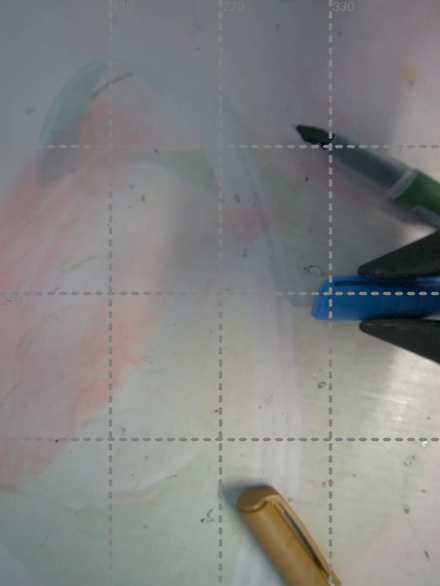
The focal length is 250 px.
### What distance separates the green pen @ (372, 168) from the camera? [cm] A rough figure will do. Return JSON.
{"value_cm": 9}

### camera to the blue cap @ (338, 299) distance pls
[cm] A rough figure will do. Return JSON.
{"value_cm": 9}

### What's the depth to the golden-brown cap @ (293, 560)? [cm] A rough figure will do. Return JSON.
{"value_cm": 9}

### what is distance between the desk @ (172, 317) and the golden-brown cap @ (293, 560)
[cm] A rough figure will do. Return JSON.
{"value_cm": 10}

